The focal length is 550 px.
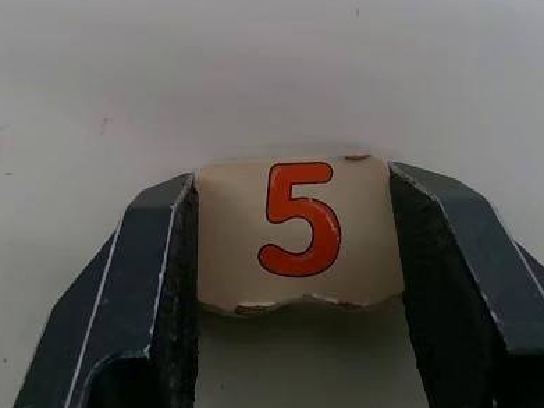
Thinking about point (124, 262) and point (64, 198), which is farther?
point (64, 198)

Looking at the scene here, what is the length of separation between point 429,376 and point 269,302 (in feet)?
0.09

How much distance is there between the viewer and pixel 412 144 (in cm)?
11.0

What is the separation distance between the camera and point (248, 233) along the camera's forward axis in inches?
3.73

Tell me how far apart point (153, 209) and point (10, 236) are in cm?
3.3

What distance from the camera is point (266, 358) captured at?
3.65 inches

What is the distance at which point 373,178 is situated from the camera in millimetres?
100

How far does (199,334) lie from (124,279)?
0.095 feet

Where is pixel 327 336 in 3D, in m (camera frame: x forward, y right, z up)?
(0.095, 0.009, -0.022)

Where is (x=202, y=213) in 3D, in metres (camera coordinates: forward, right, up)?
(0.097, -0.012, -0.002)

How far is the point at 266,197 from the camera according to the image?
0.321 feet

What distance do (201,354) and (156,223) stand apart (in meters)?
0.03

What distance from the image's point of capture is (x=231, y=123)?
0.11 metres

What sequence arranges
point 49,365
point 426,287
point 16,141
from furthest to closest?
1. point 16,141
2. point 426,287
3. point 49,365

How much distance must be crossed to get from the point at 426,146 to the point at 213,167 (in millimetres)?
43

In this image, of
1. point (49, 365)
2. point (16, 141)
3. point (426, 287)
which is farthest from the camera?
point (16, 141)

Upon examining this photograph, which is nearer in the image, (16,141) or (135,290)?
(135,290)

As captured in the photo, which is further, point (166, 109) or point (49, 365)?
point (166, 109)

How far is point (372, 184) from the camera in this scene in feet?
0.33

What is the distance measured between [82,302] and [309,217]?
44mm

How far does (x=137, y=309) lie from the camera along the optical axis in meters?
0.06

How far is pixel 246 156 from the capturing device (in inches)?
4.22

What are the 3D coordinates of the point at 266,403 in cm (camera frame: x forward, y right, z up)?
(8.8, -0.1, -3.1)
